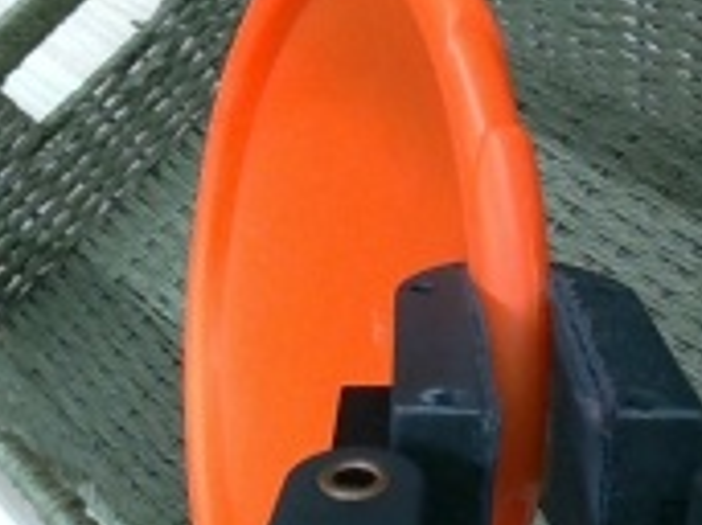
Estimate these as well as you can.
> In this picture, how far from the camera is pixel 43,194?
40.9 cm.
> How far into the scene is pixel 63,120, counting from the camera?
39.8 cm.
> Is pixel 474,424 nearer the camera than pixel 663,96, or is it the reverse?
Pixel 474,424.
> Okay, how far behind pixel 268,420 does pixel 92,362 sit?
18.0 cm.
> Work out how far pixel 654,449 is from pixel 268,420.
16.4 cm.
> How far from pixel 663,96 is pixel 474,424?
31.1 cm.
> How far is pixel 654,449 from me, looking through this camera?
7.2 cm.
